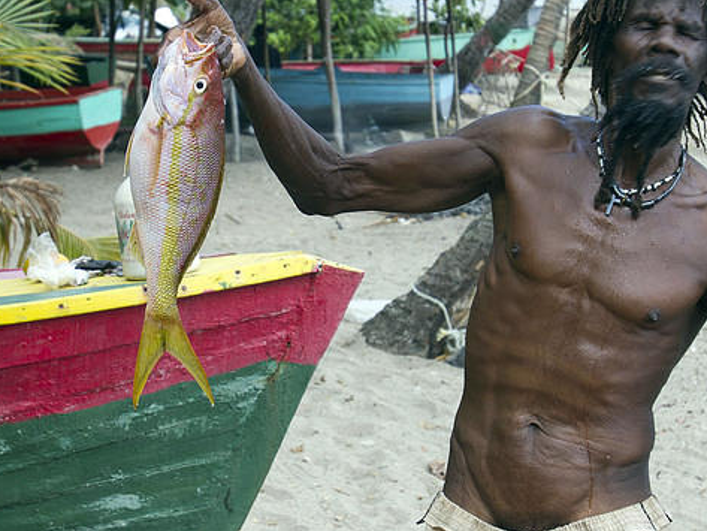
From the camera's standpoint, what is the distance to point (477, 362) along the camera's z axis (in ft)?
9.13

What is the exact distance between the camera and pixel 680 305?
2.61 meters

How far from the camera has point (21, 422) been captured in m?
4.23

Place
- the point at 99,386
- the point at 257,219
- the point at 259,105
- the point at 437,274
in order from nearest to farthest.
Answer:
the point at 259,105 → the point at 99,386 → the point at 437,274 → the point at 257,219

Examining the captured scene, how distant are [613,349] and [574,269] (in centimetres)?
17

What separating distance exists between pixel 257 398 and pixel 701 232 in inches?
86.7

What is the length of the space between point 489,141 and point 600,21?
1.06 ft

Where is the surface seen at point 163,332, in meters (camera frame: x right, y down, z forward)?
(-0.34, 0.12, 2.45)

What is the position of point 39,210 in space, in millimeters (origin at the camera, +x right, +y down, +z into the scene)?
(-1664, -294, 7306)

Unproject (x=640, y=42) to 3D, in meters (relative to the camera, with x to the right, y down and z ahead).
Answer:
(0.54, -0.42, 2.60)

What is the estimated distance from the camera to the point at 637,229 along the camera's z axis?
2645 millimetres

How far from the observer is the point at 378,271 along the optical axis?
422 inches

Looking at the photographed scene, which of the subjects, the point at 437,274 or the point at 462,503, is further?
the point at 437,274

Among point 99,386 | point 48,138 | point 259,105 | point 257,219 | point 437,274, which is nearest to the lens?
point 259,105

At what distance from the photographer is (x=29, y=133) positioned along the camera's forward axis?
590 inches

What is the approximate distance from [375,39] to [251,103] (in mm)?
20990

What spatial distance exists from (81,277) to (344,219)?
8.81 meters

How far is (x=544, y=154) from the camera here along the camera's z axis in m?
2.75

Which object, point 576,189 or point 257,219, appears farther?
point 257,219

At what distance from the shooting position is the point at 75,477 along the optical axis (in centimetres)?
437

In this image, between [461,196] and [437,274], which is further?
[437,274]

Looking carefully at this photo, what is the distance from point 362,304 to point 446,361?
1.16 m

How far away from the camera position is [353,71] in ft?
61.9
